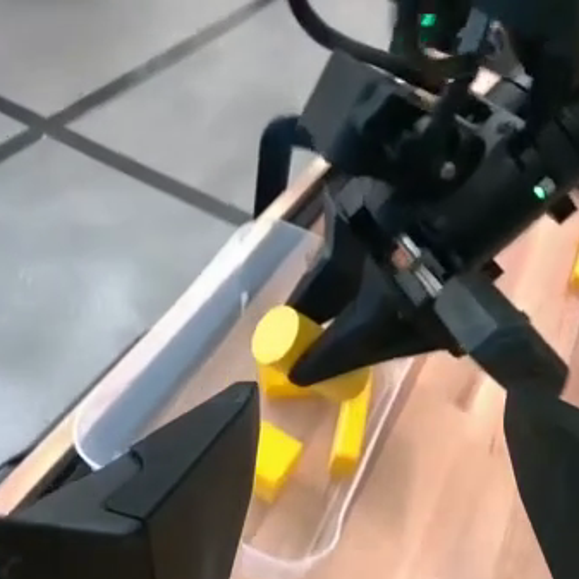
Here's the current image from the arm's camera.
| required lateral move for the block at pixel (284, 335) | Left |
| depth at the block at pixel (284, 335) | 27.6 centimeters |
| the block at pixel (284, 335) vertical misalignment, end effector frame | Down: 4.9 centimeters |
